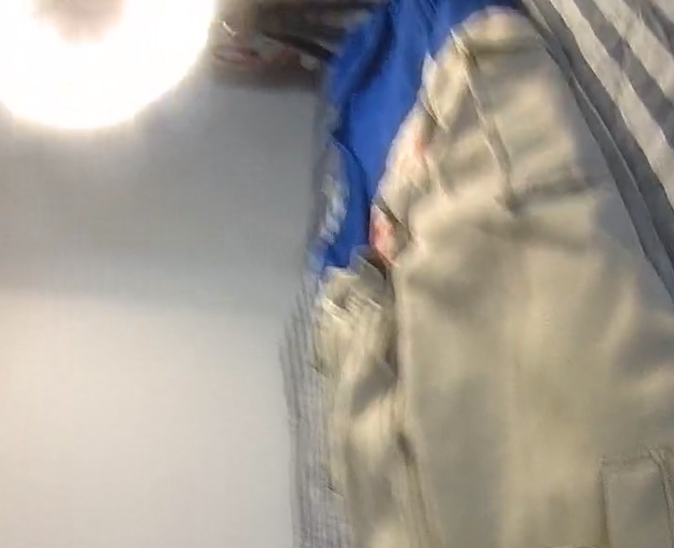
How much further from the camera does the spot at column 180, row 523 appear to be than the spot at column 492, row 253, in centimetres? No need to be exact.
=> 45
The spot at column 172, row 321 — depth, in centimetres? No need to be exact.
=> 87
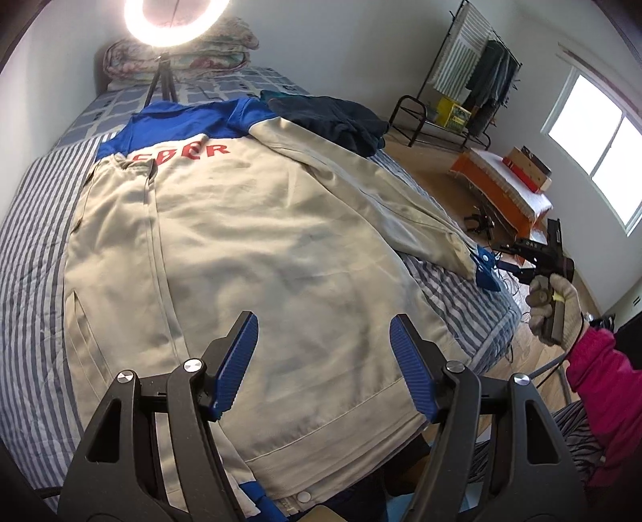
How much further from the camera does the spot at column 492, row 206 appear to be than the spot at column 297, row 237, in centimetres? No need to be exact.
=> 111
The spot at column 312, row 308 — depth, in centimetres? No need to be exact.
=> 28
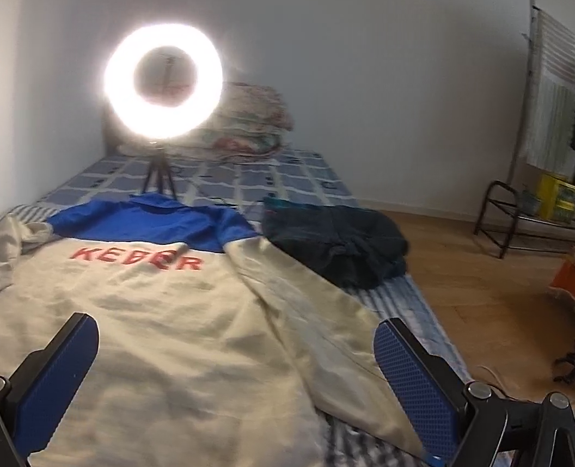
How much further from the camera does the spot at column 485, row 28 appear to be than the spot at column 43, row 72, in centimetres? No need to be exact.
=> 91
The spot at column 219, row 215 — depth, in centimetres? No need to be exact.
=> 79
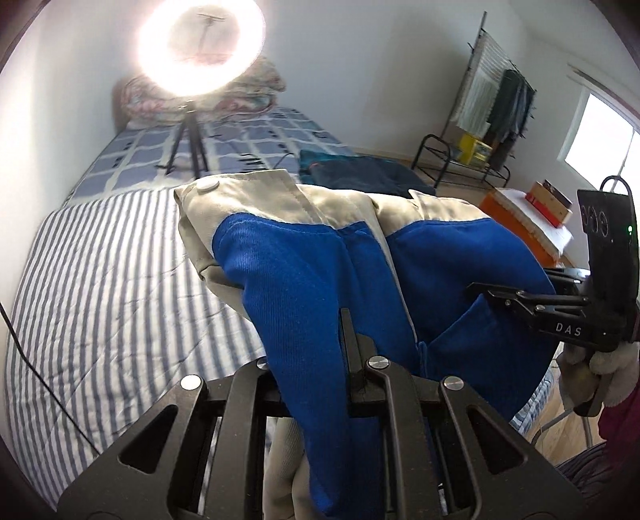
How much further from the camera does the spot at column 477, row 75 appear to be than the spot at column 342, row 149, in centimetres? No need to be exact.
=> 33
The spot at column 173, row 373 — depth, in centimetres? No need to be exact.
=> 23
